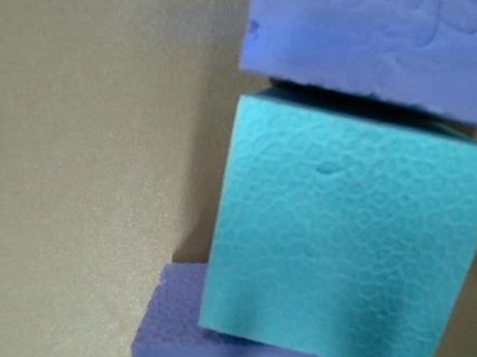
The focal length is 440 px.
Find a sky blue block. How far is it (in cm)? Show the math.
Position in the image: (353, 217)
Opposite edges: (220, 204), (470, 261)
Size in pixels = sqrt((470 - 220)**2 + (261 - 204)**2) = 256 px
Actual size ~ 6.1 cm
Depth = focal length * actual size / size in pixels = 440 * 6.1 / 256 = 10.5 cm
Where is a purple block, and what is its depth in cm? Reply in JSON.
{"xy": [439, 34], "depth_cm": 8.8}
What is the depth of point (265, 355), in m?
0.123
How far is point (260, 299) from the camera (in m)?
0.110
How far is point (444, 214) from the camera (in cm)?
10.1
